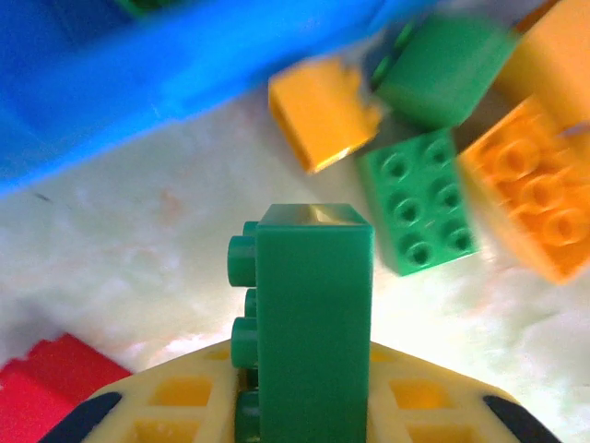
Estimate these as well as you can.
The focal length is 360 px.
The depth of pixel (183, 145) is 14.3cm.
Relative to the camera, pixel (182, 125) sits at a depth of 14.3cm.
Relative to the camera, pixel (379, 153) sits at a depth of 13.0cm.
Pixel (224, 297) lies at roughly 14.9cm from the camera.
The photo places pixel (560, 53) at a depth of 11.9cm.
